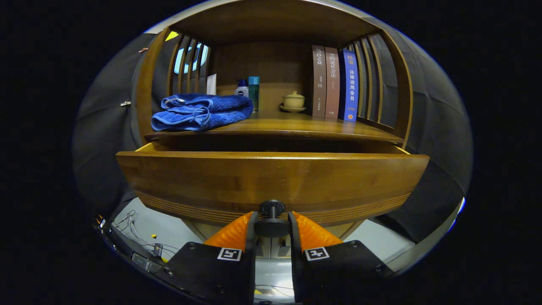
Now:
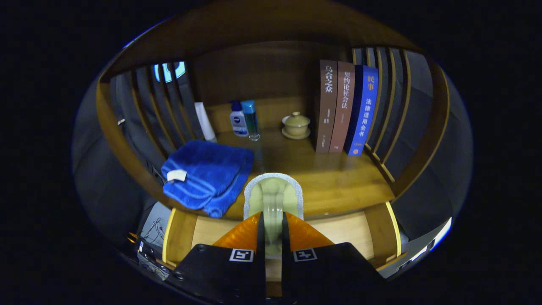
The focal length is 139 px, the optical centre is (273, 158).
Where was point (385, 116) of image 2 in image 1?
[368, 83]
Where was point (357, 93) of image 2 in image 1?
[342, 67]
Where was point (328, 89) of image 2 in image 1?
[319, 62]
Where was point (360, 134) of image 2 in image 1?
[351, 98]
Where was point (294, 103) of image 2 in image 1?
[292, 88]
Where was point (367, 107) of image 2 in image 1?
[352, 76]
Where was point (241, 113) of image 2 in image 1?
[246, 88]
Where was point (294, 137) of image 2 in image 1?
[291, 108]
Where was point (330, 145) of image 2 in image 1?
[325, 109]
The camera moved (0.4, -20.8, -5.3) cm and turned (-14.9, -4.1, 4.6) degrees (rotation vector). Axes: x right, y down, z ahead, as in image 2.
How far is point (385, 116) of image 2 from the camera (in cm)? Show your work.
In image 1: (368, 83)
Lens distortion: too large to triangulate
Depth: about 22.4 cm
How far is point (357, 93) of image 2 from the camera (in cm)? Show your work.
In image 1: (342, 67)
Lens distortion: too large to triangulate
Depth: about 22.4 cm
